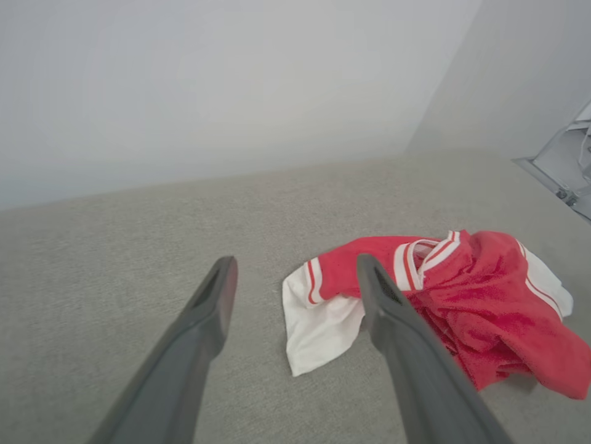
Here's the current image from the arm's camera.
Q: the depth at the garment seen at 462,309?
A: 0.268 m
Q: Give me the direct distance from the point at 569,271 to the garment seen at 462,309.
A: 0.284 m
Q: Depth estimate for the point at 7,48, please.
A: 0.311 m
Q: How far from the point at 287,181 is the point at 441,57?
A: 0.470 m
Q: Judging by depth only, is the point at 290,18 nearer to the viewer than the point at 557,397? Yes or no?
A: No
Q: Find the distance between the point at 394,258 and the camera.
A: 0.279 m
